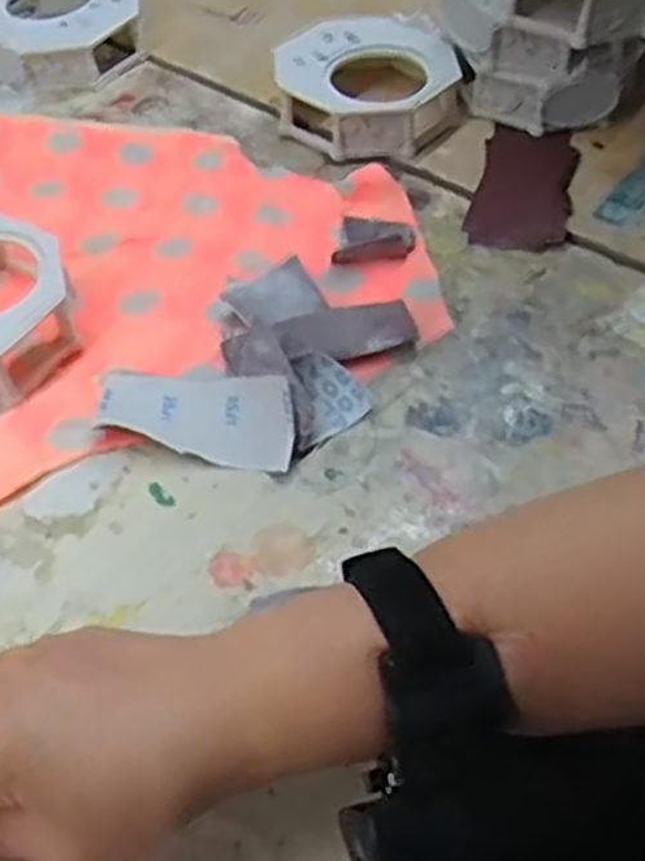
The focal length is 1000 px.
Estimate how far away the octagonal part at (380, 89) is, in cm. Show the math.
Edge pixels: (273, 77), (463, 77)
Real span: about 12.4 cm
Span in pixels = 463 - 273 = 190 px
Depth = focal length * real span / span in pixels = 1000 * 12.4 / 190 = 65.3 cm
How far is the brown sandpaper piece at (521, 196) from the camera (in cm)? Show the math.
Edge pixels: (521, 130), (503, 250)
Real span: about 7.2 cm
Span in pixels = sqrt((521 - 503)^2 + (250 - 130)^2) = 121 px
Depth = focal length * real span / span in pixels = 1000 * 7.2 / 121 = 59.5 cm
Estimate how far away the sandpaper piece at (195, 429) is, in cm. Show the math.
Edge pixels: (95, 417), (295, 430)
Real span: about 9.6 cm
Span in pixels = sqrt((295 - 95)^2 + (430 - 417)^2) = 200 px
Depth = focal length * real span / span in pixels = 1000 * 9.6 / 200 = 48.0 cm
